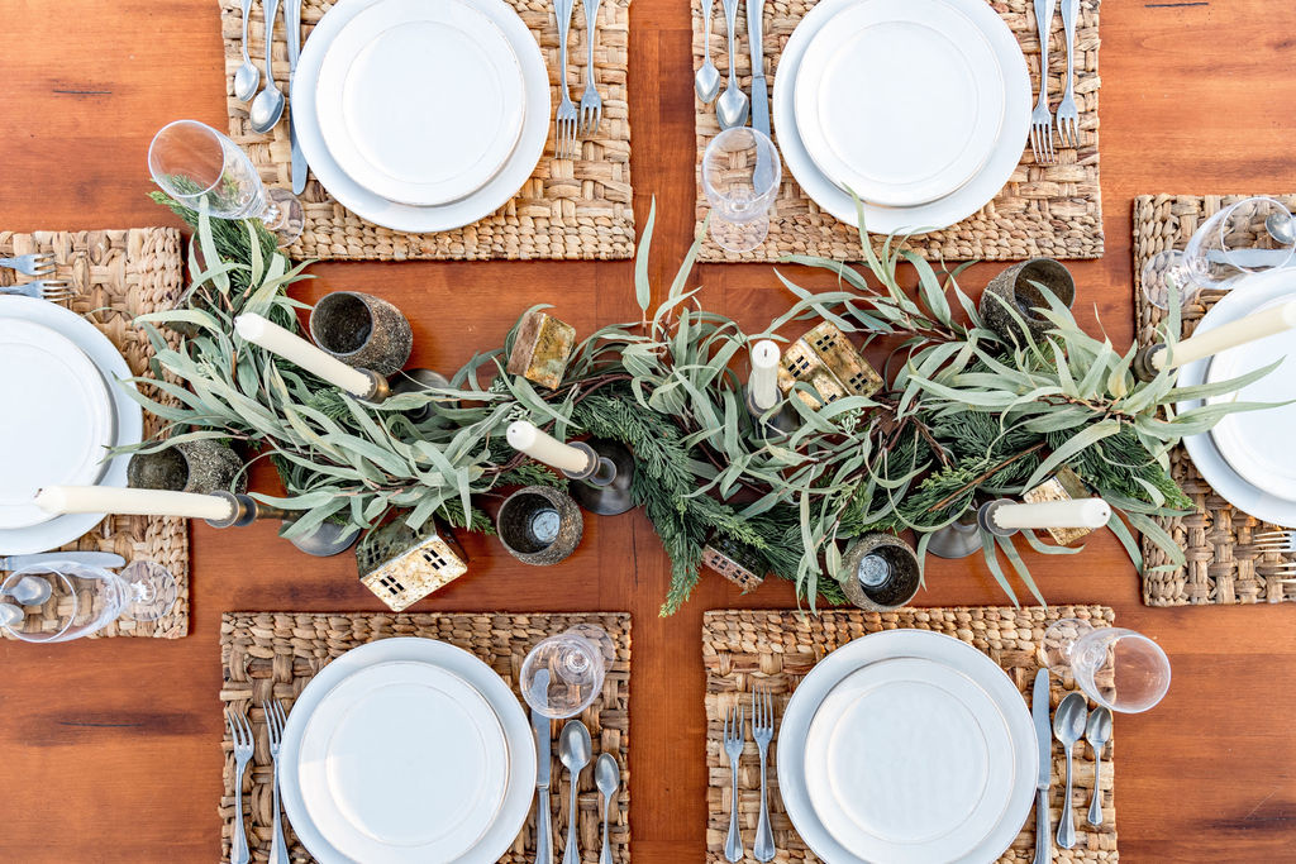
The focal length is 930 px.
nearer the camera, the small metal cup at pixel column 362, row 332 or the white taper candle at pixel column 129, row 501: The white taper candle.
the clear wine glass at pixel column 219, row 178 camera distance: 97.5cm.
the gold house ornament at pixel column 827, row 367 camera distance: 99.4cm.
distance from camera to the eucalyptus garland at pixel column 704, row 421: 95.7cm.
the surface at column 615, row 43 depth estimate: 107.8cm.
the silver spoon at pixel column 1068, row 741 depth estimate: 103.2cm.
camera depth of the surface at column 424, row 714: 102.7cm.
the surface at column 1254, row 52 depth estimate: 108.1cm.
